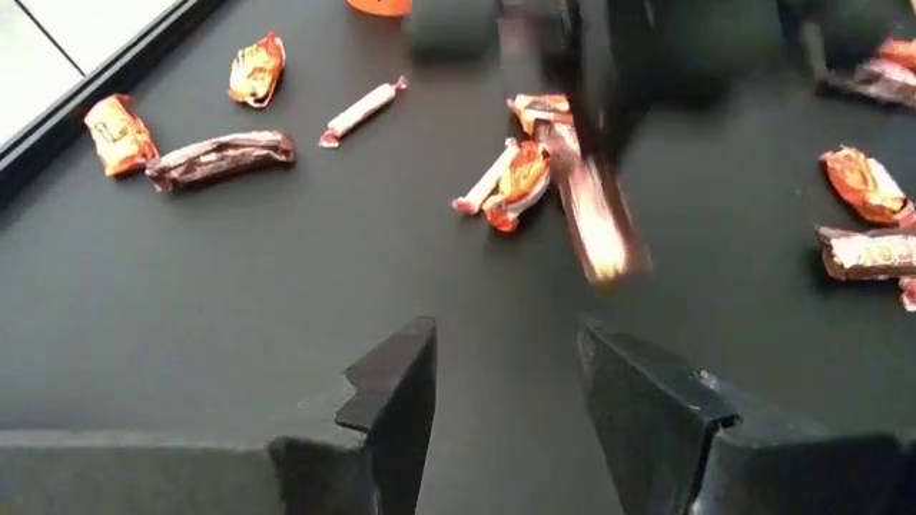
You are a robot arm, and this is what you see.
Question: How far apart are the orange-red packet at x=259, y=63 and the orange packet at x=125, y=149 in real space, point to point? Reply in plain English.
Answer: Measured in 3D, the distance from the orange-red packet at x=259, y=63 to the orange packet at x=125, y=149 is 12.3 centimeters.

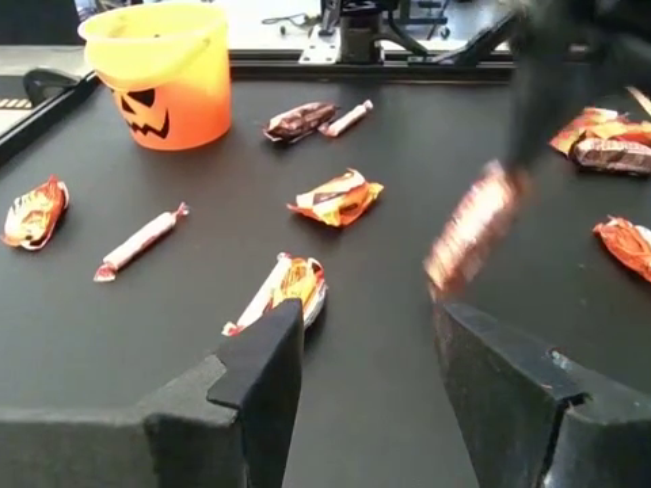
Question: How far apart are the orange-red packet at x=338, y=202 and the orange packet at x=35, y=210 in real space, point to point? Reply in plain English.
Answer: Measured in 3D, the distance from the orange-red packet at x=338, y=202 to the orange packet at x=35, y=210 is 24.9 centimeters.

